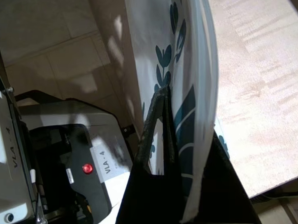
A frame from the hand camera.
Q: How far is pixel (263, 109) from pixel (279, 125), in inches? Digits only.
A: 0.8
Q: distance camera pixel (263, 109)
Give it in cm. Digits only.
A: 25.1
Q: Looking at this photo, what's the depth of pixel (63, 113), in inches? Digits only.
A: 30.9
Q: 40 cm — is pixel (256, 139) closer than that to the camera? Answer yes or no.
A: yes
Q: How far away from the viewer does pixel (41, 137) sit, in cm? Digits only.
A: 79.3
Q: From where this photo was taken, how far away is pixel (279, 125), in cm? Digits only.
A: 24.6
